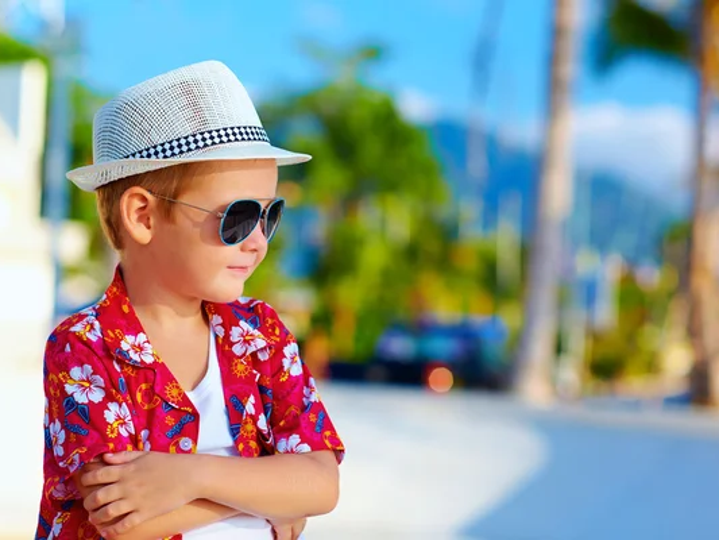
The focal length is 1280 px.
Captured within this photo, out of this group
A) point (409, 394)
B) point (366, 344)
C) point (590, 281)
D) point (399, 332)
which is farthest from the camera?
point (590, 281)

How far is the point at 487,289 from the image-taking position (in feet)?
169

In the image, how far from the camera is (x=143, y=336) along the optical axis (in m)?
1.65

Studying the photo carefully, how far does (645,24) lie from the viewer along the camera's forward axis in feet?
65.1

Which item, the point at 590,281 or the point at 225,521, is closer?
the point at 225,521

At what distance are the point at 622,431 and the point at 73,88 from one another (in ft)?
138

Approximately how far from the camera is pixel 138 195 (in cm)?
167

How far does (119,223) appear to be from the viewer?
1711mm

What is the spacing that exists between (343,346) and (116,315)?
34.2m

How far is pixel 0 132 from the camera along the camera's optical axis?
28.0m

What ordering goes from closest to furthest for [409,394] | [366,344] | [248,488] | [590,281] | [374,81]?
[248,488], [409,394], [366,344], [374,81], [590,281]

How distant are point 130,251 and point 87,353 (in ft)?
0.58

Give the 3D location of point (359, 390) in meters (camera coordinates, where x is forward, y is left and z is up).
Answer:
(13.99, 0.00, -1.32)

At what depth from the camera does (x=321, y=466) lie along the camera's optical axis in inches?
65.8

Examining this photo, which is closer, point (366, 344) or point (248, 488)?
point (248, 488)

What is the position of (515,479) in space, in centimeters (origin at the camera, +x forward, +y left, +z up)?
(855, -105, -140)

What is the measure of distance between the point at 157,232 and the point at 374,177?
125 feet

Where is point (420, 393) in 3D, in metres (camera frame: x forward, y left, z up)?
(14.14, -0.67, -1.37)

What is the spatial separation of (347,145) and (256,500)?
3914 centimetres

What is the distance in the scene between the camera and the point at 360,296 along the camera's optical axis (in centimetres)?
3738

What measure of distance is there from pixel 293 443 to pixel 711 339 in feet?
53.4

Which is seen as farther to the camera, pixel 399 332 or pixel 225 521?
pixel 399 332

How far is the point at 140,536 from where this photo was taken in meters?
1.55
